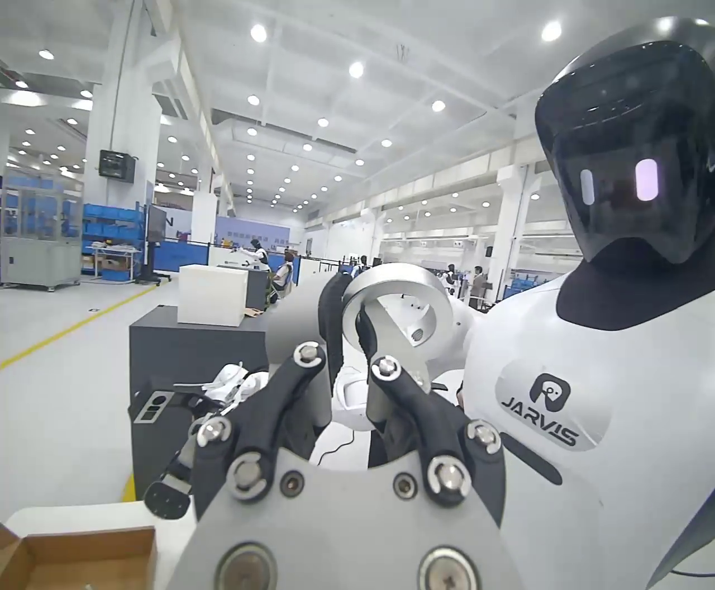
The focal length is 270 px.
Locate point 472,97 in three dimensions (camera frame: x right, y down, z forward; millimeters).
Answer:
(2026, -3297, 4195)

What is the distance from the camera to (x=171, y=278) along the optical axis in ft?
21.10

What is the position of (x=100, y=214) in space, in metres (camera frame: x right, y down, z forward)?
(-5.003, -1.690, 5.084)

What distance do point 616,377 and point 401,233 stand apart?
7700mm

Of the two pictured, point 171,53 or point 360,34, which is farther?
point 171,53

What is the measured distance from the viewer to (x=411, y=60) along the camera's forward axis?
3.73m

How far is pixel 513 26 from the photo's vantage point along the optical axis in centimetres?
286.4

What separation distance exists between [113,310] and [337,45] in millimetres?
5225

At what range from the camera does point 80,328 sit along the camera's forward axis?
122.05 inches

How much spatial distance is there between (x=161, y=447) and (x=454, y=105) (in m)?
5.95

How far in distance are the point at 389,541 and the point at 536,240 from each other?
7144mm

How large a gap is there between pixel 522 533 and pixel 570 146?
40.1 centimetres

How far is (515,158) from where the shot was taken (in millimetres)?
4930

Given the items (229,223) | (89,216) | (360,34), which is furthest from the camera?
(229,223)

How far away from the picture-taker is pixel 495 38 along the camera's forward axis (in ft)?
10.10

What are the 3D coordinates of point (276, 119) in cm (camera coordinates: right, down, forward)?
(-160.2, -400.5, 581.6)

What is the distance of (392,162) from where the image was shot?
680.4 cm

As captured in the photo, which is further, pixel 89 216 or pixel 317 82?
pixel 89 216

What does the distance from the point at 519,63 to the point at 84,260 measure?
8.71 m

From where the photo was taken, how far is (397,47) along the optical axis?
3604 mm

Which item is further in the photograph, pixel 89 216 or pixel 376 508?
pixel 89 216

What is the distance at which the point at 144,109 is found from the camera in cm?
469.0

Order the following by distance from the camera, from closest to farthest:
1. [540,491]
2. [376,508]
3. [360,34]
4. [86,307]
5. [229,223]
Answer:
[376,508] < [540,491] < [360,34] < [86,307] < [229,223]
